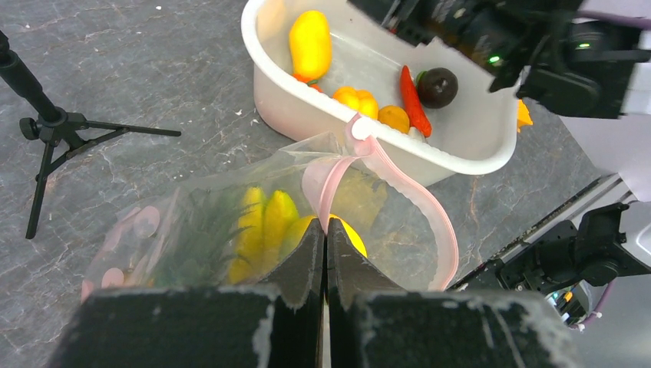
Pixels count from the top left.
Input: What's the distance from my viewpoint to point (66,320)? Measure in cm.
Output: About 32.5cm.
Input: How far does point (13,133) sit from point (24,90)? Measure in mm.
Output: About 142mm.
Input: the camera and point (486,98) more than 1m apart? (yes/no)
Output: No.
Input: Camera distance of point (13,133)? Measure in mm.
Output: About 368mm.
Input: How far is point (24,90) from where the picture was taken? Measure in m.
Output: About 0.272m.
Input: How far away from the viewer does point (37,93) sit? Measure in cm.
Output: About 28.1cm.
